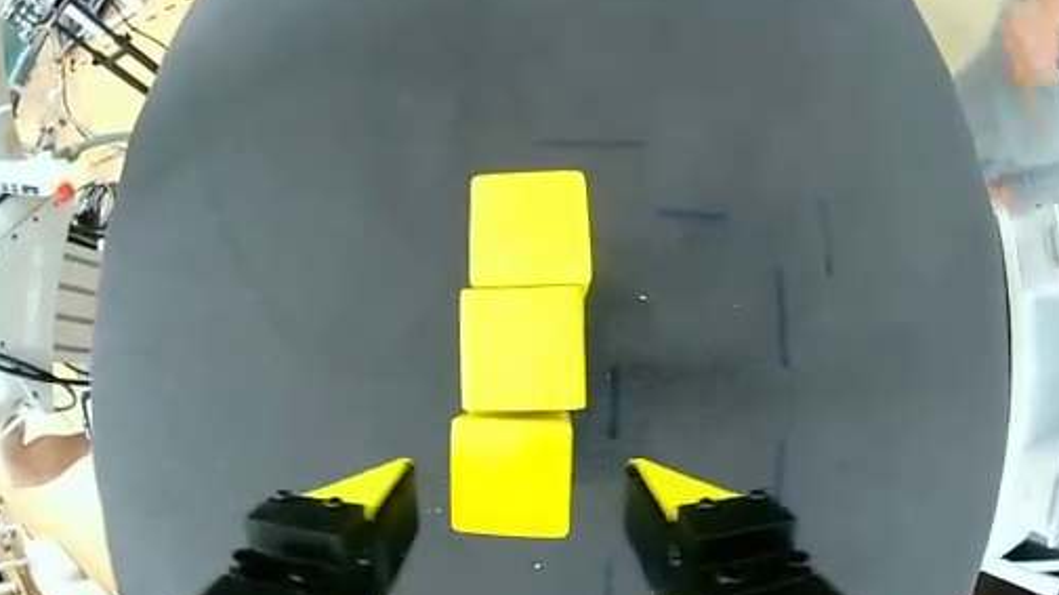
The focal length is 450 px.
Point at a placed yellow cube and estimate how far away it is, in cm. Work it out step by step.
Position in the image: (520, 337)
Edge pixels: (461, 349), (583, 349)
Apparent span = 583 - 461 = 122 px
Physical span ≈ 2.9 cm
Distance = focal length × physical span / apparent span = 450 × 2.9 / 122 = 10.7 cm
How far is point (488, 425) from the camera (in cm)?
10.4
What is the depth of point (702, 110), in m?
0.204
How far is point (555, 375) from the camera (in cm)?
10.5
